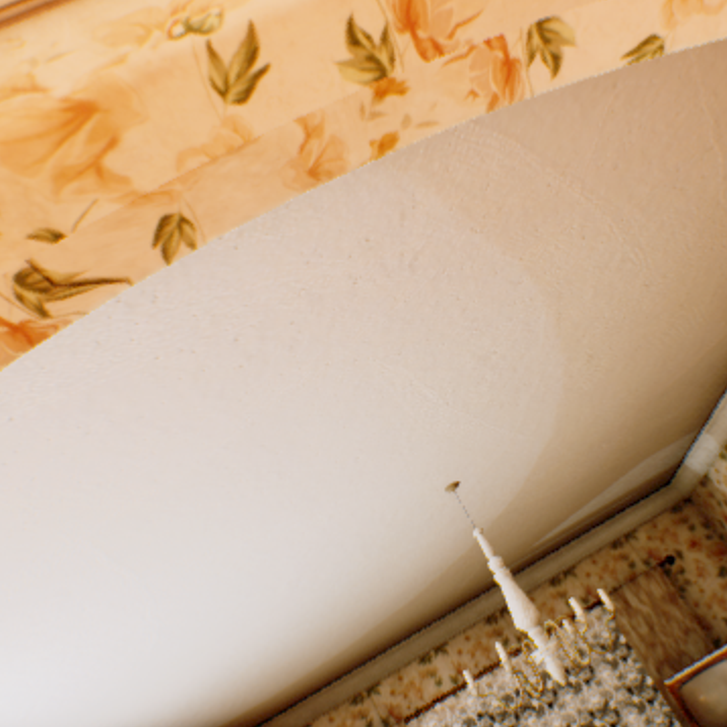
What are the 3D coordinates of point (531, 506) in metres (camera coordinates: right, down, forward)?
(1.36, 1.15, 5.07)

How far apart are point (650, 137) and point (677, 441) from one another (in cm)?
436

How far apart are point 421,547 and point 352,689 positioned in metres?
3.18

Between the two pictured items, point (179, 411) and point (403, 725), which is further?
point (403, 725)

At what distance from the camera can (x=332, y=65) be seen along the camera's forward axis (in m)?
0.92

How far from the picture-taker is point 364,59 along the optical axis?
3.05ft

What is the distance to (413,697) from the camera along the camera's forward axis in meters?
6.73

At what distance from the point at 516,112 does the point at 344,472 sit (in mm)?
1830

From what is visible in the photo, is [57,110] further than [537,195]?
No

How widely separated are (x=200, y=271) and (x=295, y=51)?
3.01 feet

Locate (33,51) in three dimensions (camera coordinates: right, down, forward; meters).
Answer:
(-0.41, -0.40, 0.90)

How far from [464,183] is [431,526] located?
9.59 ft

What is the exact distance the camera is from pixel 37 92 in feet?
2.79

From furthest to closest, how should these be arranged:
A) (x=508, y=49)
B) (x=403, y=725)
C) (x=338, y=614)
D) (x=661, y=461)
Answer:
(x=403, y=725), (x=661, y=461), (x=338, y=614), (x=508, y=49)

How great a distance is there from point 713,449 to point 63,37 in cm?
627

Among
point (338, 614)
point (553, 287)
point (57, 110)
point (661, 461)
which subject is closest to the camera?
point (57, 110)

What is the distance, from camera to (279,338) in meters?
2.07

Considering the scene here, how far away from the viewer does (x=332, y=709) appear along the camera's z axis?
6.87 m

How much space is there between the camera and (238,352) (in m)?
2.04

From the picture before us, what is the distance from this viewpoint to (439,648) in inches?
271

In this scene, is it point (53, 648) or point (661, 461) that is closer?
point (53, 648)

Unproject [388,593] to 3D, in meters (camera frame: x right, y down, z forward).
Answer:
(0.23, 1.84, 5.16)

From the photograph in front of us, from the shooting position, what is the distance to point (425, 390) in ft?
9.05
